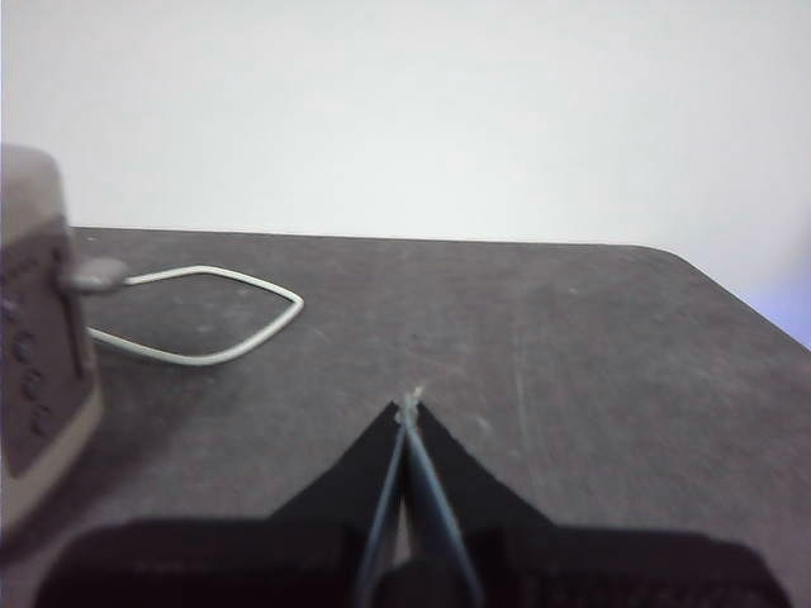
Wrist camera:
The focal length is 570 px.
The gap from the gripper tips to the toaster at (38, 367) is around 0.233 meters.
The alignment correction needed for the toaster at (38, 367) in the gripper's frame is 0.182 meters to the left and 0.058 meters down.
